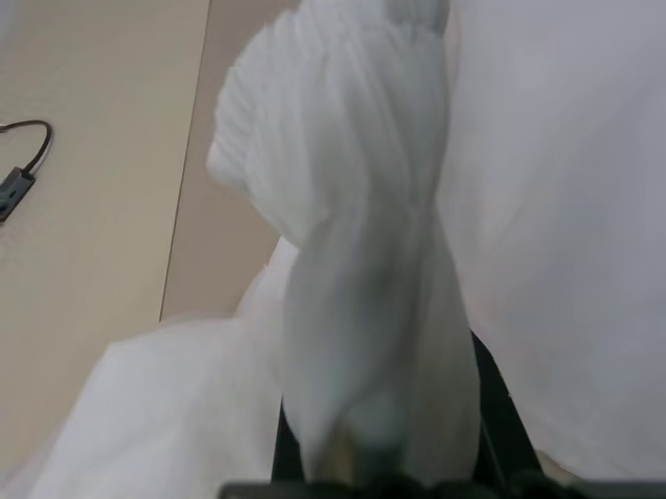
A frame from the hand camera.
Q1. Could you estimate how much farther the spot at pixel (x=570, y=398) is from the camera than the spot at pixel (x=322, y=319)?
A1. 10.3 centimetres.

Q2. How far does the spot at pixel (x=204, y=204) lie from the point of view of this shot?
A2. 29.4 centimetres.

Q3. Is the distance from the camera to the spot at pixel (x=472, y=93) smaller than the distance from the camera to the spot at pixel (x=328, y=481)?
A3. Nope.

Q4. Where along the depth axis is the spot at pixel (x=432, y=63), counting from the camera?
A4. 8.9 centimetres.

Q5. Along the viewing direction, how far away is the spot at pixel (x=505, y=178)?
A5. 21.9 centimetres.

